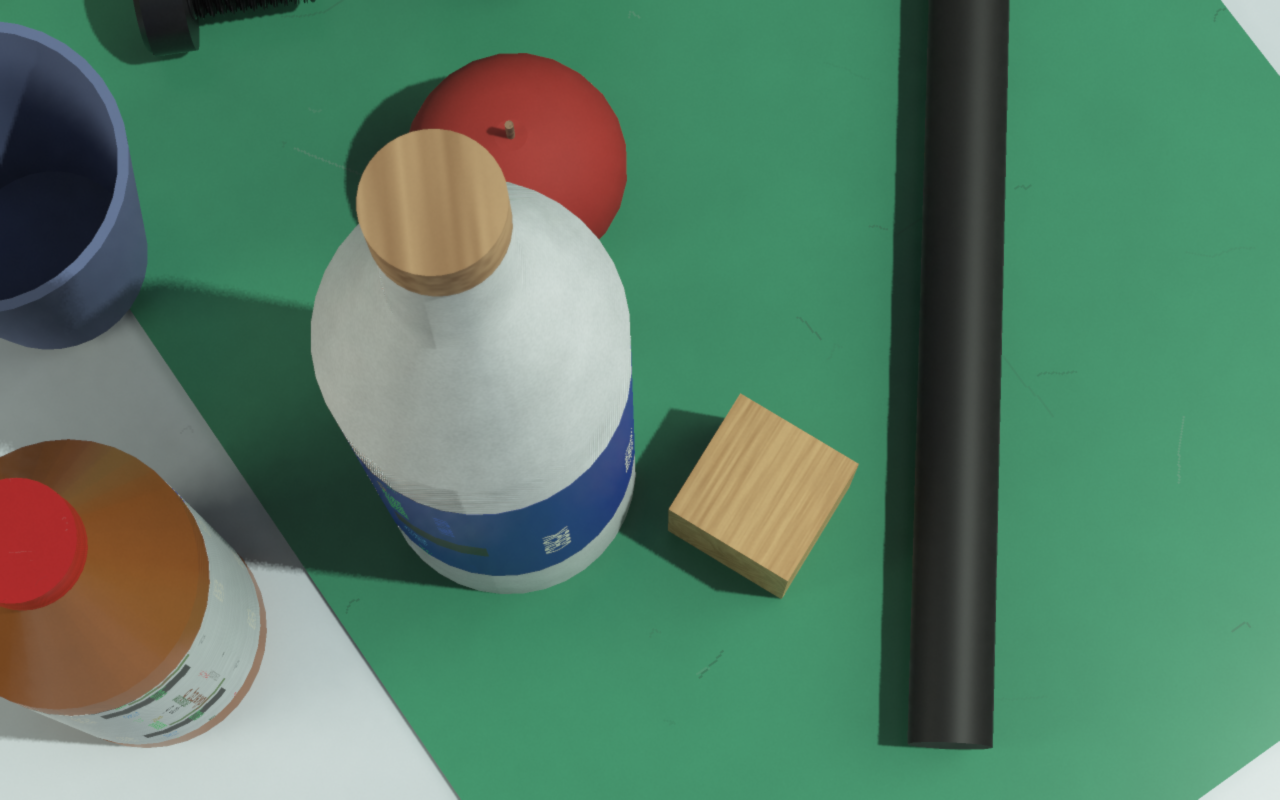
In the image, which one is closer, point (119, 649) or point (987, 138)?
point (119, 649)

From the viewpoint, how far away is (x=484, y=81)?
806 mm

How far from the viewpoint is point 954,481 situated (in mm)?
814

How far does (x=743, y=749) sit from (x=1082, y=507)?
0.126m

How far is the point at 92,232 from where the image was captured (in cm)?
85.2

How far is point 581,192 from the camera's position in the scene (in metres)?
0.804

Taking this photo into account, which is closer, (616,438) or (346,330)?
(346,330)

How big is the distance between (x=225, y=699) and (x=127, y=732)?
0.039m

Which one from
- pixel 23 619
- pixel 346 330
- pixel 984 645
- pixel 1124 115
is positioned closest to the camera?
pixel 346 330

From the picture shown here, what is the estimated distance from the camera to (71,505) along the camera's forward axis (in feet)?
2.191

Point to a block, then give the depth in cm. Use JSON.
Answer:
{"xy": [760, 496], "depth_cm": 79.8}

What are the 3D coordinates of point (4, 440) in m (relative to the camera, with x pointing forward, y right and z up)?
(0.846, -0.194, -0.012)

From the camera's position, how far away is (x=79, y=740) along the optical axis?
827 mm

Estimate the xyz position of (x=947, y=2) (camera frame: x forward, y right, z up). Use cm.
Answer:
(84.5, 9.4, 12.1)

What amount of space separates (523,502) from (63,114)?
22.1 centimetres

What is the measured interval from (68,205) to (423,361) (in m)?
0.280

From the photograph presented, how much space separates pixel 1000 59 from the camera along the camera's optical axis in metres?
0.844

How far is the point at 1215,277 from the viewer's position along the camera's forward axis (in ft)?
2.794
